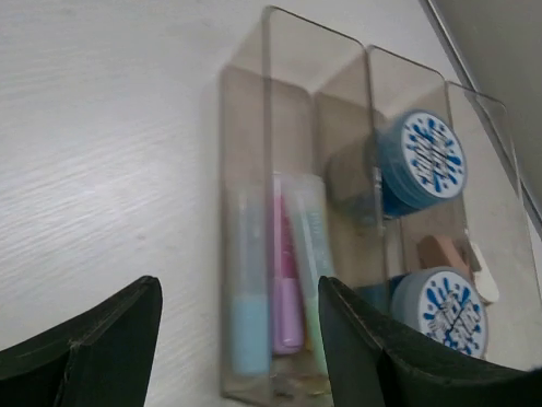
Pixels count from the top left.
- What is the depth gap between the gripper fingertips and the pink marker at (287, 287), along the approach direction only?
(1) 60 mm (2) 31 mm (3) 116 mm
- 1
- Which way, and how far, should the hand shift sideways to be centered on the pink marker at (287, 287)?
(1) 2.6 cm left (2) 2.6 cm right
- 2
